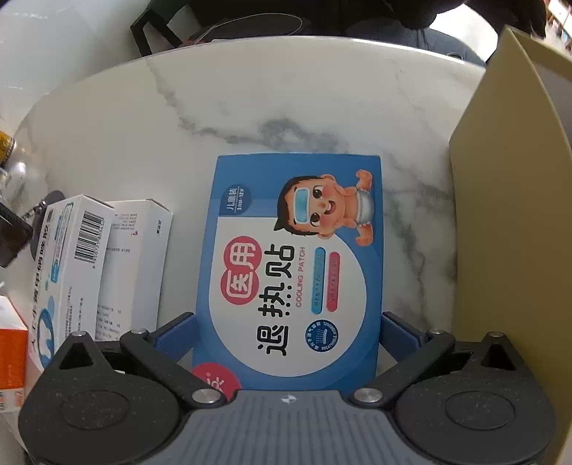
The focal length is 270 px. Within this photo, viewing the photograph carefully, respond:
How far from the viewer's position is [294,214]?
0.511ft

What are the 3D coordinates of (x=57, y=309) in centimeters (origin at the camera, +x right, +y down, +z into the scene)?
(-14.0, 4.3, 12.0)

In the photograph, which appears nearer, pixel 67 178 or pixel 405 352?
pixel 405 352

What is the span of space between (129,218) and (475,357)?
7.95 inches

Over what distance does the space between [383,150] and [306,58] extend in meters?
0.121

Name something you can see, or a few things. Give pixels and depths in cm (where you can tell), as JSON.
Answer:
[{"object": "tall beige container wall", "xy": [506, 216], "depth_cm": 9.6}, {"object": "white marble table", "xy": [285, 106], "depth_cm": 20.8}, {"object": "blue cooling-patch box", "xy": [296, 261], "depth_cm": 14.9}, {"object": "orange box", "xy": [5, 364]}]

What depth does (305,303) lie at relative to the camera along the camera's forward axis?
14.2 centimetres

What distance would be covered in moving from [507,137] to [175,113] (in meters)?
0.256

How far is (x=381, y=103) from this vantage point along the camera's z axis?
0.644 feet

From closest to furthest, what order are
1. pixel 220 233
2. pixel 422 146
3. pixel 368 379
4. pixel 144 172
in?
pixel 368 379
pixel 220 233
pixel 422 146
pixel 144 172

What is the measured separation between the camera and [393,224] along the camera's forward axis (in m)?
0.170

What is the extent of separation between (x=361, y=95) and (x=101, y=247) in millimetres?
224

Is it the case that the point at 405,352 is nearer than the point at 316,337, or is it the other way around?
the point at 405,352

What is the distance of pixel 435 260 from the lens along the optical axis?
159 millimetres

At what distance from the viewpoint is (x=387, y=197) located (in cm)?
17.6

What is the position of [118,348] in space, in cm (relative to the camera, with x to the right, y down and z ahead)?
(-5.9, 4.0, 7.7)

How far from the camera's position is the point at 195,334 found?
140 millimetres

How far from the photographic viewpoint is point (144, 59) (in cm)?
27.0
